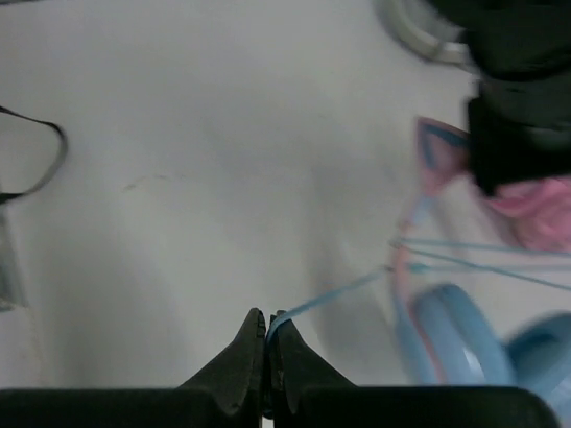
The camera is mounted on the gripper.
gripper aperture needed for the cat ear? 3.5 cm.
How much distance separates the camera from the cat ear? 28.4 cm.
